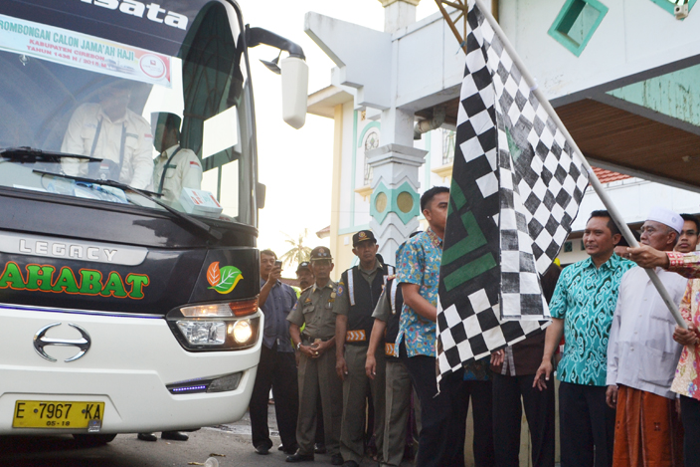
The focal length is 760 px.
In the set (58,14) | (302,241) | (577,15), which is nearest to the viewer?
(58,14)

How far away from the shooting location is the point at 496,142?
373cm

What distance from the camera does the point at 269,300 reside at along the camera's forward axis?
24.0 feet

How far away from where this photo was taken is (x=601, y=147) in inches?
428

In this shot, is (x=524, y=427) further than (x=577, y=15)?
No

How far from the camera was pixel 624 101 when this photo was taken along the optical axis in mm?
8303

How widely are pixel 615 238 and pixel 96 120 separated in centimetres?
336

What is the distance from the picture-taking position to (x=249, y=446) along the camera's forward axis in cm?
726

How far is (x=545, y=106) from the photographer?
12.2ft

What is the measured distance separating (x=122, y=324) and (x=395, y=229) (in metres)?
5.91

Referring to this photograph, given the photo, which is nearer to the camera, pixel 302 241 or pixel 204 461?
pixel 204 461

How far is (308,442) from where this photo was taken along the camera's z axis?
21.8 ft

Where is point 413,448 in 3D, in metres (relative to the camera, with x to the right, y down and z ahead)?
(0.55, 1.88, 6.71)

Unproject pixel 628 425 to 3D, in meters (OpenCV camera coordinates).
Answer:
(1.58, 1.09, 4.41)

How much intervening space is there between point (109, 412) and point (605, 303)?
3.01 meters

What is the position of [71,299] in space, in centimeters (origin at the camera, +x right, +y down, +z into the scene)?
(-145, 34, 389)

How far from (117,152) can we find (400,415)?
2863 millimetres

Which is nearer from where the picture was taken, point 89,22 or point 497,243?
point 497,243

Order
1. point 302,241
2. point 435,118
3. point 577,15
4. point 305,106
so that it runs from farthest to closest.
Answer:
point 302,241
point 435,118
point 577,15
point 305,106

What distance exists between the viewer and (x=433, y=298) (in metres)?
4.98

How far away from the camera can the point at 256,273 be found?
15.6 ft

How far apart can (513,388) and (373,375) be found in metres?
1.05

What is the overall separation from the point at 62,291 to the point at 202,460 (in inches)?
105
